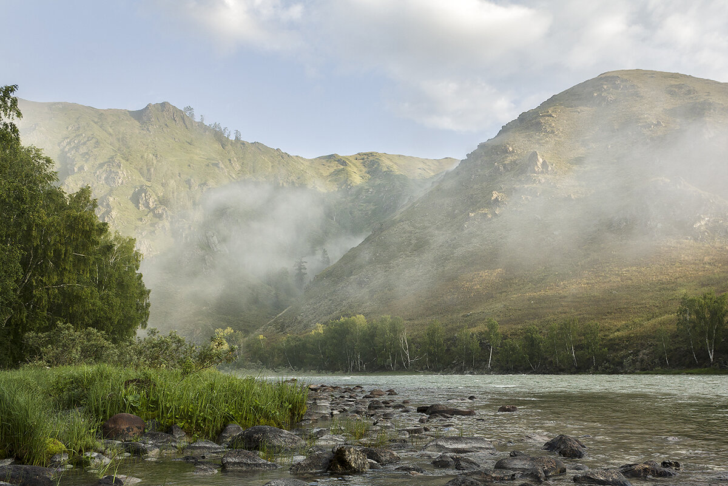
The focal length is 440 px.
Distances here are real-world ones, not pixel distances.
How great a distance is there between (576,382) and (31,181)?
2497 inches

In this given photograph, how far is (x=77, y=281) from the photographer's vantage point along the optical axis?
1625 inches

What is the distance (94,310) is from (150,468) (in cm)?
3781

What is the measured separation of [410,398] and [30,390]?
26.3 m

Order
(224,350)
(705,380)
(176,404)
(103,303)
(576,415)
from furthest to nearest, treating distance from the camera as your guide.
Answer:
1. (705,380)
2. (103,303)
3. (224,350)
4. (576,415)
5. (176,404)

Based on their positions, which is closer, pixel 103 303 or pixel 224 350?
pixel 224 350

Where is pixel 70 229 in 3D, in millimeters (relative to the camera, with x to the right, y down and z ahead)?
(-24197, -1124, 36531)

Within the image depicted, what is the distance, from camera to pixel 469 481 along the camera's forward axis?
9.20 metres

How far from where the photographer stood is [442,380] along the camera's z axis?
70.3m

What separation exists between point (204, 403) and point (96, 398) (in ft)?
10.9

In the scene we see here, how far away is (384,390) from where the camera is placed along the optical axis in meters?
46.4

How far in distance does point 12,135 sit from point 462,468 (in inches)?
1186

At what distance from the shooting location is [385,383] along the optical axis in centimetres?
6831

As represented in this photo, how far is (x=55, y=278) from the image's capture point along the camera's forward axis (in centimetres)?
3544

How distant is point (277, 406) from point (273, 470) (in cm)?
662

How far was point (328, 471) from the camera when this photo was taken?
10781 millimetres

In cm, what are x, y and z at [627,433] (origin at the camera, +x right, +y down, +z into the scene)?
(957, 690, 1611)

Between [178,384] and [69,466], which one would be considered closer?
[69,466]

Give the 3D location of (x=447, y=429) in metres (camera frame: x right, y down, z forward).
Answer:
(3.36, 7.49, 17.88)

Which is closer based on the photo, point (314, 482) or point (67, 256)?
point (314, 482)

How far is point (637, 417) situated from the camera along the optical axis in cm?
2036

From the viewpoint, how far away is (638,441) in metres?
14.4

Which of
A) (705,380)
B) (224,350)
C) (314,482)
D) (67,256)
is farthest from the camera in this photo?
(705,380)
